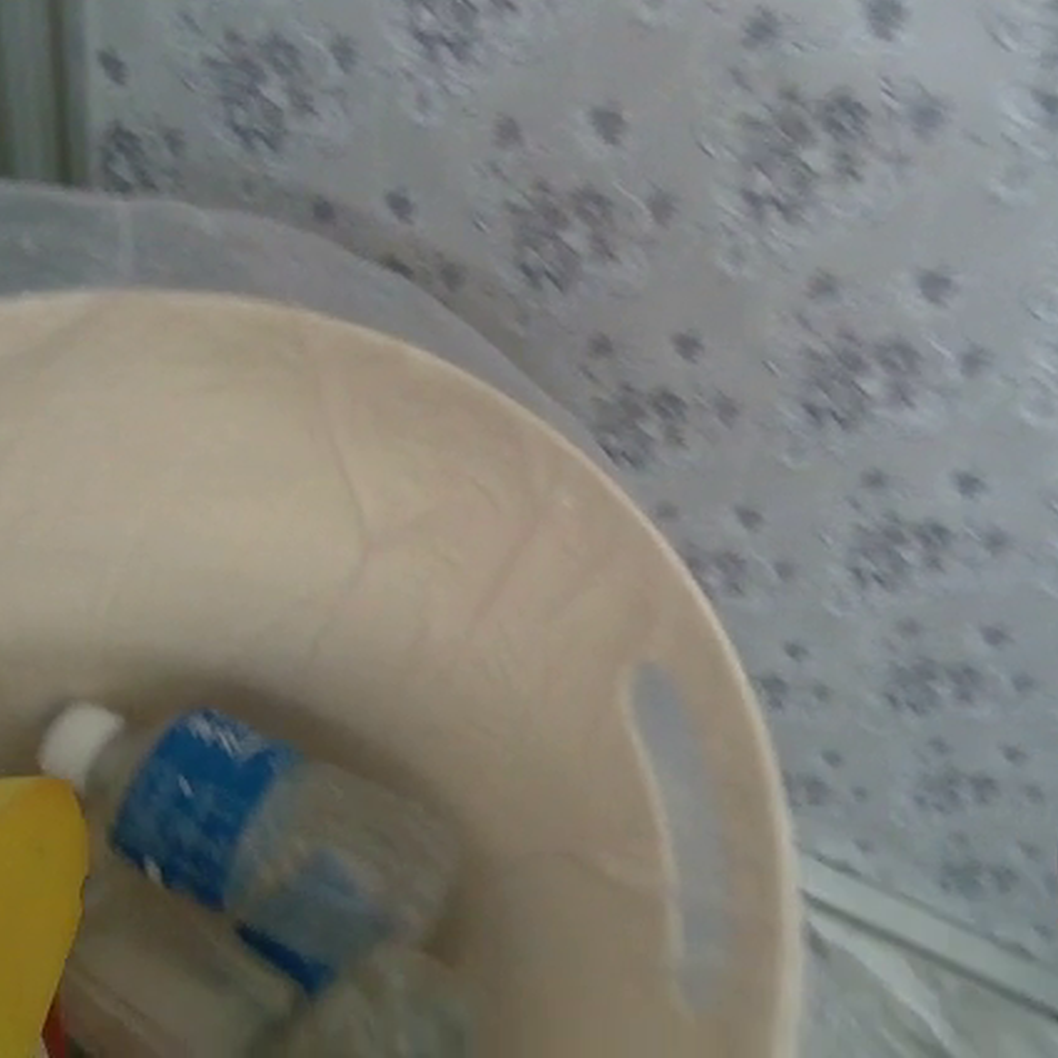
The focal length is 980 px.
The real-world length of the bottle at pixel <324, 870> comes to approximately 151 millimetres.
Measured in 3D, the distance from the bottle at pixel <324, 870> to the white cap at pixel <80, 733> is 107 millimetres.
